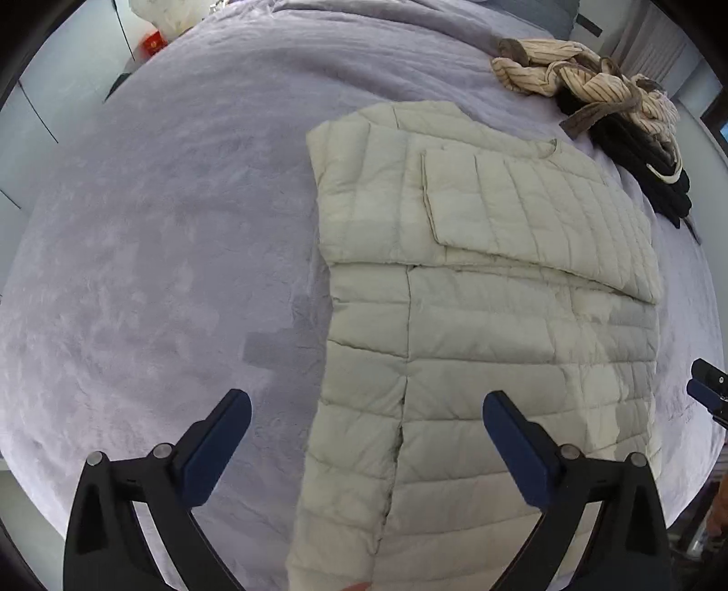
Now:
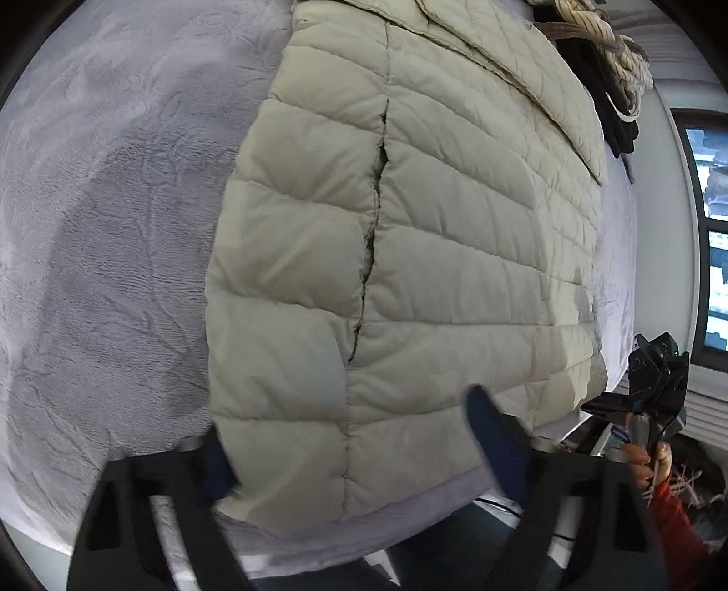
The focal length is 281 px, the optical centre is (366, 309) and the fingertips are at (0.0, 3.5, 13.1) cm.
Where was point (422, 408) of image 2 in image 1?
[427, 579]
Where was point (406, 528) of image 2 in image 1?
out of view
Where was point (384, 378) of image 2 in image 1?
[397, 562]
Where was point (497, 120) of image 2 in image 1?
[518, 338]
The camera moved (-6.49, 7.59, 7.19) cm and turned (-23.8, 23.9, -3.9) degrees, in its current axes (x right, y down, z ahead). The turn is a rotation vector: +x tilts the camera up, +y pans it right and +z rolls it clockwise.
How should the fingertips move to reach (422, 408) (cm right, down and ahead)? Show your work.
Match in image 1: (427, 579)
Lens distortion: too large to triangulate
Depth by eye: about 12.6 cm
Right of the camera: about 2.6 cm
Down from the camera: about 4.7 cm
Offset = (right, down, depth) - fingertips = (2.6, 4.7, 12.6) - (0.0, 3.5, 13.1) = (2.6, 1.2, -0.5) cm
Between the fingers? maybe
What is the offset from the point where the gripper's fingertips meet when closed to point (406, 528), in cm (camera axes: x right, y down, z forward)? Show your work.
Match in image 1: out of view, so can't triangulate
Depth by eye: about 13.9 cm
Right of the camera: about 2.6 cm
Down from the camera: about 14.1 cm
Offset = (right, down, depth) - fingertips = (2.6, 14.1, 13.9) - (0.0, 3.5, 13.1) = (2.6, 10.6, 0.8) cm
Between the fingers? no
